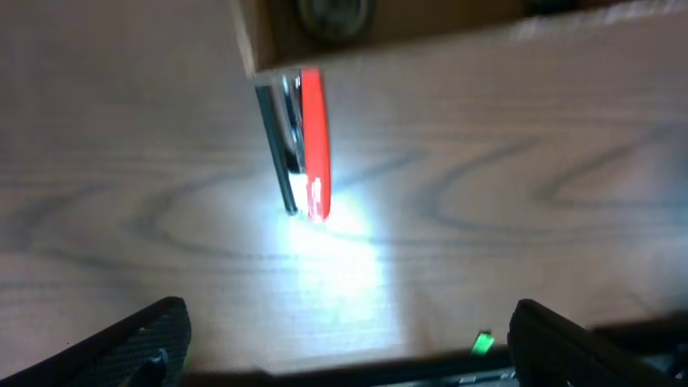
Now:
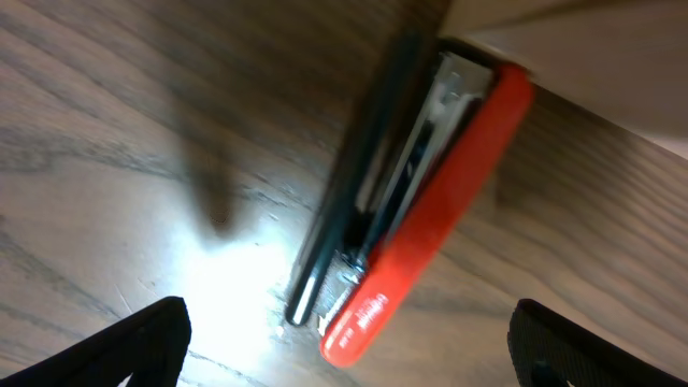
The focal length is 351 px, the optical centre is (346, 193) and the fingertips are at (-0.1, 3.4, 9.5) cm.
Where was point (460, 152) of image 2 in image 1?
[303, 103]
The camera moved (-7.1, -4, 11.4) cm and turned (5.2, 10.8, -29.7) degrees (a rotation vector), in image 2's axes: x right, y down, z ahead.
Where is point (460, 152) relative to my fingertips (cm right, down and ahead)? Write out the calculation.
Match in image 1: (303, 103)
Lens distortion: small
Without the rotation = (303, 103) rotated by (-5.2, -10.8, 29.7) degrees = (282, 107)
Disparity in x = 282 − 460 = -178 px
Pixels from centre = 282 − 346 = -64 px
Depth = (focal length × move right − pixels from centre × move ahead) / disparity = (351 × (-7.1) − (-64) × 11.4) / (-178) = (-2492.1 − (-729.6)) / (-178) = -1762.5 / (-178) = 9.9 cm
Right of the camera = (x − centre x) × depth / focal length = (460 − 346) × 9.9 / 351 = 3.2 cm
Down from the camera = (y − centre y) × depth / focal length = (152 − 193) × 9.9 / 351 = -1.2 cm
From the fingertips = (right, down, depth) − fingertips = (3.2, -1.2, 9.9) − (-0.1, 3.4, 9.5) = (3.3, -4.6, 0.4) cm
If I closed now, would that point be between the fingertips? no
